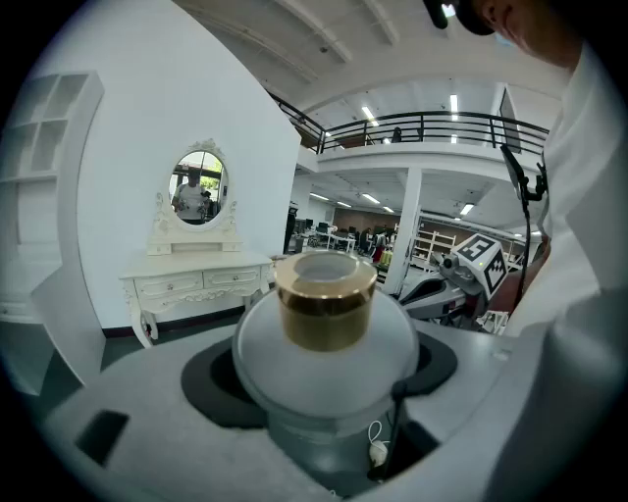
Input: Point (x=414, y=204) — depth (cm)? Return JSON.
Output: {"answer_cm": 237.7}
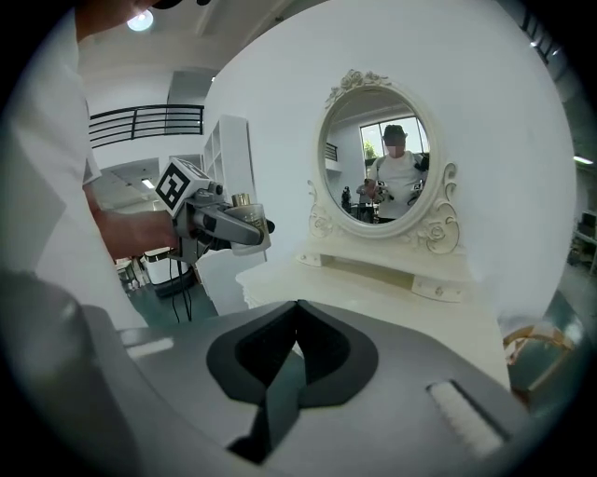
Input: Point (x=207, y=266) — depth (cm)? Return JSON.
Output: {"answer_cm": 106.7}
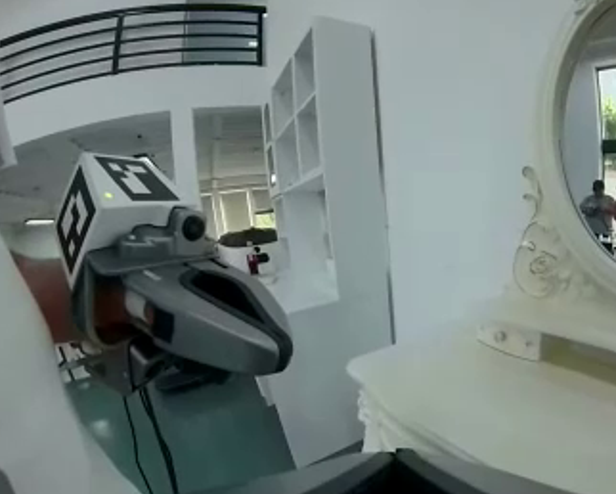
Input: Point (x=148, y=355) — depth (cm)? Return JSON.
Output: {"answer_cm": 18.6}
